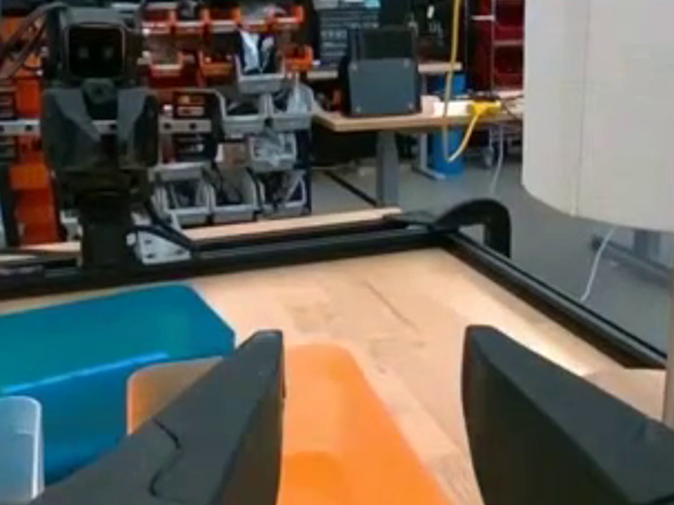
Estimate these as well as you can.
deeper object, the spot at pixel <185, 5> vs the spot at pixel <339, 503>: the spot at pixel <185, 5>
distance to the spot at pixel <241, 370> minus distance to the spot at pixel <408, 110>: -240.2 cm
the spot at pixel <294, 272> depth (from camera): 75.0 cm
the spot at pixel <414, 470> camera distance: 31.2 cm
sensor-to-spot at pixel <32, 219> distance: 256.1 cm
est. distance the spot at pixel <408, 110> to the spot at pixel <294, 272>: 183.7 cm
